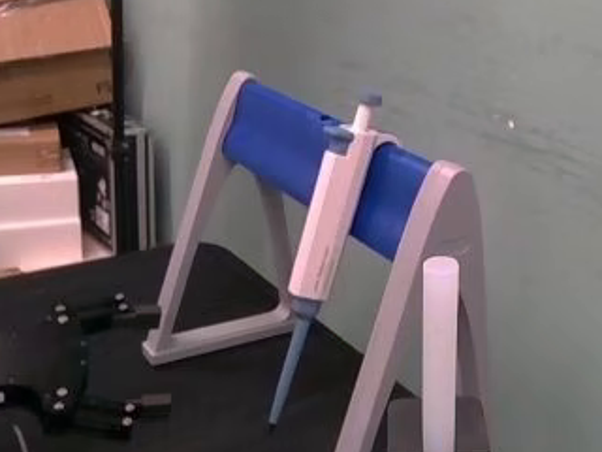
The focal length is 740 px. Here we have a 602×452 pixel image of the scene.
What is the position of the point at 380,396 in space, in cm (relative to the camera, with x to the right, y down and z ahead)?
(5.1, 10.7, 47.7)

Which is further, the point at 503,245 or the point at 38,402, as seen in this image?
the point at 503,245

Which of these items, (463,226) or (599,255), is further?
(599,255)

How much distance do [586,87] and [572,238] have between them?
0.563 ft

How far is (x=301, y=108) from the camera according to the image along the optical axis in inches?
22.93

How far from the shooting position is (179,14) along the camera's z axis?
62.33 inches

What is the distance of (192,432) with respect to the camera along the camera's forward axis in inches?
25.00

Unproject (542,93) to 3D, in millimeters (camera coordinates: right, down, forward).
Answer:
(276, -151, 814)

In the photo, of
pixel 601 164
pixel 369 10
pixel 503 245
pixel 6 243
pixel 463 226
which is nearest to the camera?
pixel 463 226

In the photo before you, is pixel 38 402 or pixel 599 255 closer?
pixel 38 402

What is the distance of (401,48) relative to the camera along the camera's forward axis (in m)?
1.004

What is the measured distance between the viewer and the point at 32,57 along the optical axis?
1727mm

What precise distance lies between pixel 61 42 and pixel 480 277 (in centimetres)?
149.3

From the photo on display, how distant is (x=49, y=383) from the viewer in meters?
0.493

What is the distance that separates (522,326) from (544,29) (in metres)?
0.364

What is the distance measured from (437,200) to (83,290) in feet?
1.693

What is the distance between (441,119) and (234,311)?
14.69 inches

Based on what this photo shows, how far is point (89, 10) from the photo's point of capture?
1.755m

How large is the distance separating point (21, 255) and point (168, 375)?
3.870ft

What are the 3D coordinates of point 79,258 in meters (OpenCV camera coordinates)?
(-0.511, 0.073, 1.815)

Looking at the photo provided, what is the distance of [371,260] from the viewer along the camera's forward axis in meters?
1.137

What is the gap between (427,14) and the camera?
0.948 m

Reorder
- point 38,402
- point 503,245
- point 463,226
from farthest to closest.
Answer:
point 503,245, point 38,402, point 463,226
